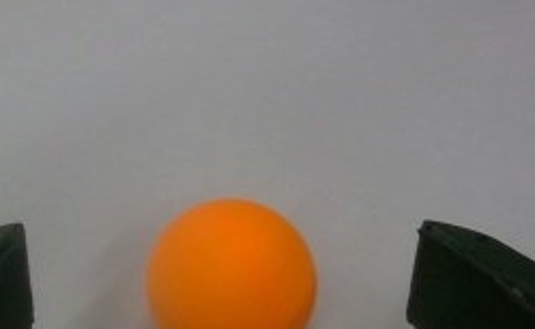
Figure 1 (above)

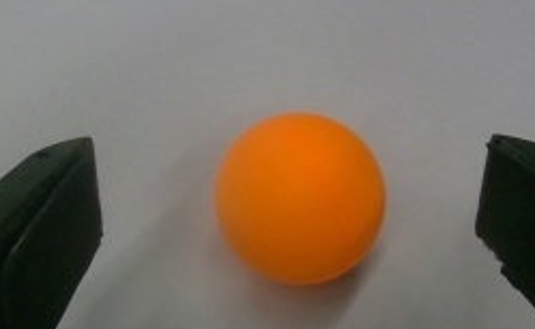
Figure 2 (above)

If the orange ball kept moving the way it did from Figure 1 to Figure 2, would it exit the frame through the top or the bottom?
the top

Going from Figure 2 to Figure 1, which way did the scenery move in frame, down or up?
down

